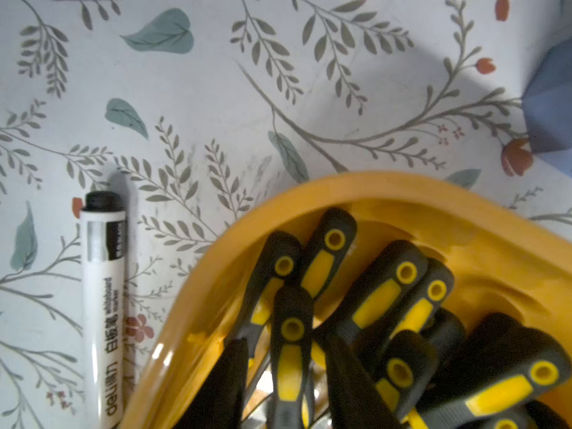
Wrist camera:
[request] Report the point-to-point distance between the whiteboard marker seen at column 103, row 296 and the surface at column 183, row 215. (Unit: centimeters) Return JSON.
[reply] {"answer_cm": 4.8}
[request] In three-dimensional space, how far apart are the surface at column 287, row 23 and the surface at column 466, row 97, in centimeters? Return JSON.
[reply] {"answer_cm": 8.7}
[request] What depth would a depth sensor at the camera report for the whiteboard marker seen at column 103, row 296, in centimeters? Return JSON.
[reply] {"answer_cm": 10.6}
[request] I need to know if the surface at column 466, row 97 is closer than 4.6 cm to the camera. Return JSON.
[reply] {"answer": false}
